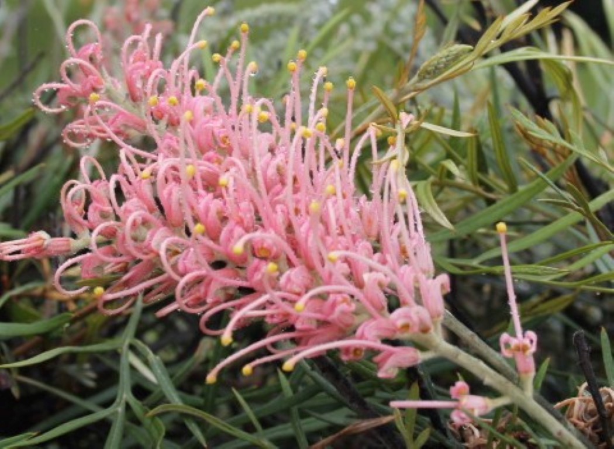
| longest extent of the grevillea flower near (456,404) | 3.3 cm |
| front-most of the green leaf near (503,206), the grevillea flower near (456,404) | The grevillea flower |
